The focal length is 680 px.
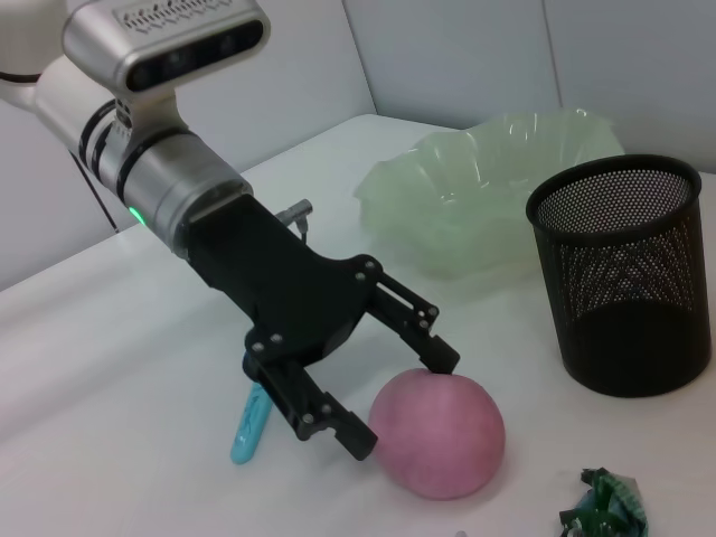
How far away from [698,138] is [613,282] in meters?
0.273

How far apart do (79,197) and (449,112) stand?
0.462 meters

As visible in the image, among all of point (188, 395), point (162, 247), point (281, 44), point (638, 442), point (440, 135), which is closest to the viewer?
point (638, 442)

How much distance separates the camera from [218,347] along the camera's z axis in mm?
540

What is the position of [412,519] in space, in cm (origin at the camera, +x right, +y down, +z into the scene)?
(2.3, 12.3, 33.6)

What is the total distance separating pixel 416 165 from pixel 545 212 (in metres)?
0.269

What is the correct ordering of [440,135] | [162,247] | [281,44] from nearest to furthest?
[440,135]
[162,247]
[281,44]

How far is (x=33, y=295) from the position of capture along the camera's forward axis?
30.07 inches

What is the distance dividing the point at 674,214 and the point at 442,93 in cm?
54.7

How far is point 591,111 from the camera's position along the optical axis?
0.617 m

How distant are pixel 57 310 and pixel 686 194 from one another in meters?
0.606

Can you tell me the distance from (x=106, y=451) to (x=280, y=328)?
225 millimetres

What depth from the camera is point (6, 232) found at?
803mm

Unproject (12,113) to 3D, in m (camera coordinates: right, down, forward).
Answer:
(-0.398, -0.176, 0.771)

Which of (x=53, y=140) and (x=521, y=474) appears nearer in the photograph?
(x=521, y=474)

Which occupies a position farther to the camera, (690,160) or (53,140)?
(53,140)

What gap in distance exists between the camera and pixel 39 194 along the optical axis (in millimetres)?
809

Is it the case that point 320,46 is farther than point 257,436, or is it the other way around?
point 320,46

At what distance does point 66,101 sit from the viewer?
1.218 ft

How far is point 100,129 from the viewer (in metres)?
0.364

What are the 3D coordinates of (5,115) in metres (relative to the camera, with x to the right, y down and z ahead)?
(-0.405, -0.173, 0.768)

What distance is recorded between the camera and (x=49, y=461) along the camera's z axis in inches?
18.80

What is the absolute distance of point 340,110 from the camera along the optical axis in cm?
96.8
